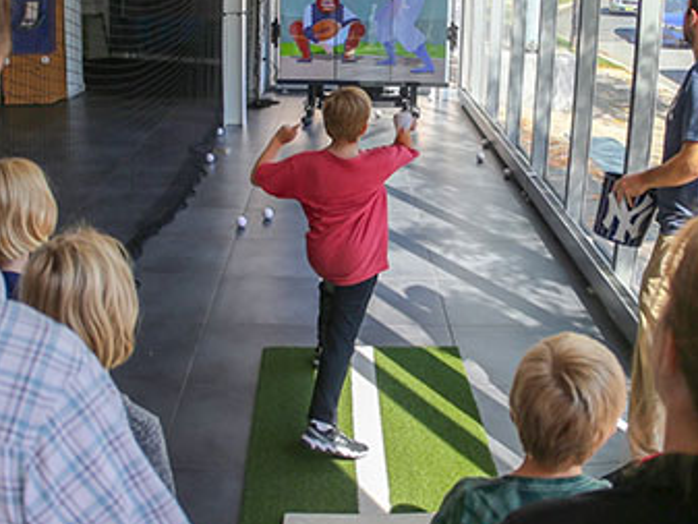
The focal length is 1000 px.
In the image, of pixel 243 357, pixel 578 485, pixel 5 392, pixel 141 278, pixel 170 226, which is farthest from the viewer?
pixel 170 226

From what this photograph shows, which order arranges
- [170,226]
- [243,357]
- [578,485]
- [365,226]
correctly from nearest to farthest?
[578,485] → [365,226] → [243,357] → [170,226]

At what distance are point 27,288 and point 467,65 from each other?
1052cm

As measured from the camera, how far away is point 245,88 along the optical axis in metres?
10.6

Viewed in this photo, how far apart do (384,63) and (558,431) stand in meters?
7.33

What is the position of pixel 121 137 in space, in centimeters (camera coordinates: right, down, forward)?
(-231, -126, 1018)

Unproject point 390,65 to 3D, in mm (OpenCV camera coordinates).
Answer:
(365, -1740, 8893)

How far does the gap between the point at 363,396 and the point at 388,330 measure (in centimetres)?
78

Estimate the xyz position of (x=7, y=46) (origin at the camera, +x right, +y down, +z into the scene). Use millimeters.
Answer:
(-385, -243, 1131)

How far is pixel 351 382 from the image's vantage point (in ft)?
15.1

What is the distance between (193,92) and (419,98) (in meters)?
3.16

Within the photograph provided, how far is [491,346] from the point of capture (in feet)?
16.4

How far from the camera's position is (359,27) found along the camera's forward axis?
8.88 meters

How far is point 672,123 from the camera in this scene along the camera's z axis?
3473mm

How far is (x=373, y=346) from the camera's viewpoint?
4.99 m

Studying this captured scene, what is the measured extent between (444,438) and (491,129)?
6.14m

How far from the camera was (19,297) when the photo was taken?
2182mm

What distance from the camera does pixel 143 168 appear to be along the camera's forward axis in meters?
8.85

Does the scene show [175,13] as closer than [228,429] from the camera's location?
No

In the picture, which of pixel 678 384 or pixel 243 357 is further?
pixel 243 357

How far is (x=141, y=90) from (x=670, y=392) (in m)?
12.7

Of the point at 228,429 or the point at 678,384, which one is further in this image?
the point at 228,429

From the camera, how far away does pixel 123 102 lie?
40.2ft
